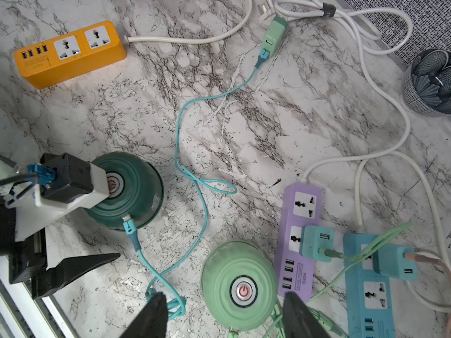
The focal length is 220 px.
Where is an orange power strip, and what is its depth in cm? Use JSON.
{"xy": [66, 56], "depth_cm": 35.3}
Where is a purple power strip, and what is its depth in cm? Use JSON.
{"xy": [302, 204], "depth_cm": 34.1}
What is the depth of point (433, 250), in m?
0.371
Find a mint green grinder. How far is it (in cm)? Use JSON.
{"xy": [239, 281], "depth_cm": 22.6}
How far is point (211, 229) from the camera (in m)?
0.346
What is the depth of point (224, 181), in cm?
34.4
